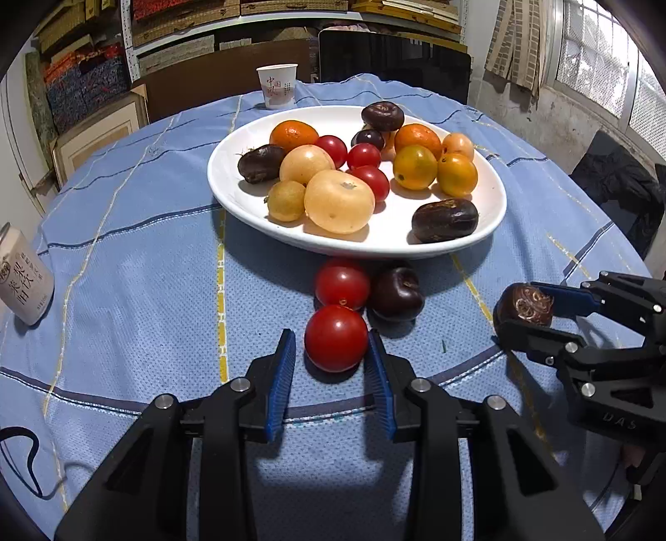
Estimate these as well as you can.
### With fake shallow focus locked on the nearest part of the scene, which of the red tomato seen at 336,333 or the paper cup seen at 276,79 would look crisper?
the red tomato

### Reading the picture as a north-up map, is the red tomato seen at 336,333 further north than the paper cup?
no

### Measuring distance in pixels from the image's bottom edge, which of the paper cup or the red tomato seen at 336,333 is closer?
the red tomato

